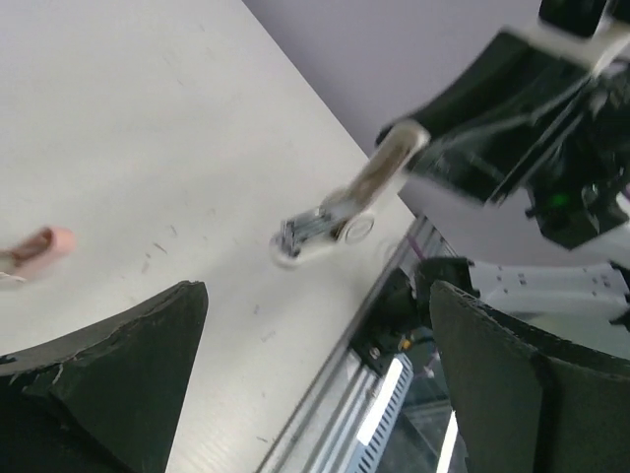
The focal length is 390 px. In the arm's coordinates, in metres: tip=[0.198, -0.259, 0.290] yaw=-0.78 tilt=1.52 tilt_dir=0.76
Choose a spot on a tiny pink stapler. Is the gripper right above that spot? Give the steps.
Tiny pink stapler: at (51, 243)
Spot straight below the gripper: (118, 411)
Gap right in the picture ≈ -0.096 m
Gap up in the picture ≈ 0.092 m
Picture right, in the arm's axes = (cos(yaw), sin(yaw)) = (cos(-0.78), sin(-0.78)) = (0.711, -0.703)
Picture up, in the arm's axes = (-sin(yaw), cos(yaw)) = (0.703, 0.711)
Move = gap right * picture right + gap up * picture up = -0.096 * (0.711, -0.703) + 0.092 * (0.703, 0.711) = (-0.004, 0.133) m
Goal = tip + move = (0.198, -0.259) + (-0.004, 0.133) = (0.194, -0.126) m
Distance to move = sqrt((-0.004)^2 + 0.133^2) = 0.133 m
Lined up (within 0.02 m)? 0.133 >= 0.02, so no
